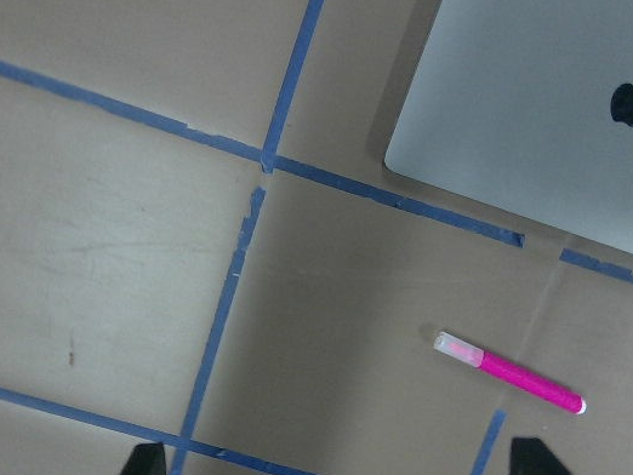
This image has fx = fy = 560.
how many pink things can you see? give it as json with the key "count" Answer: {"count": 1}
Tell me the distance from the camera to point (49, 462). Answer: Estimated at 44.6 centimetres.
Please compute the straight-line distance between the pen at (509, 371) and point (405, 441). Answer: My estimate is 10.2 centimetres.
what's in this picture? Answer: a bright pink pen or marker with a whitish end lies on a tan surface marked with a grid of blue tape, with part of a flat grey slab with a rounded corner at the top right and dark gripper tips at the bottom edge.
How far into the scene is the pen at (509, 371), counting from the camera? Answer: It's 45.2 centimetres away.
